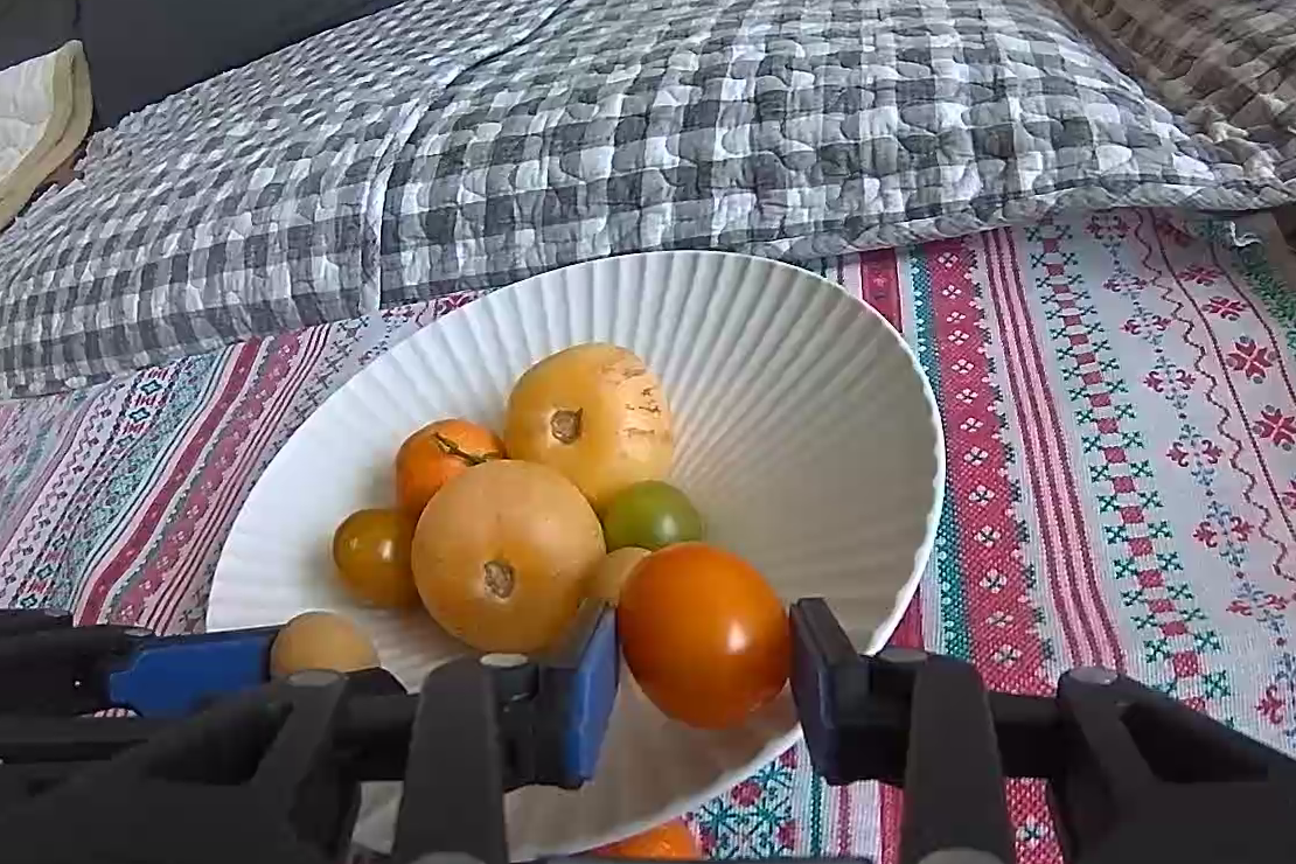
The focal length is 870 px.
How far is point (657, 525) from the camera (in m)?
0.228
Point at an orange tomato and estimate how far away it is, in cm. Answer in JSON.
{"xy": [704, 631], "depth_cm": 13.3}
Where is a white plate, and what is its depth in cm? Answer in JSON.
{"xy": [808, 425], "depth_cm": 24.0}
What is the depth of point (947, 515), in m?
0.237
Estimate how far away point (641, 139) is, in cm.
36.2
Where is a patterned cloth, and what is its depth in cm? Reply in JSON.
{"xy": [1184, 489], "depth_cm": 22.0}
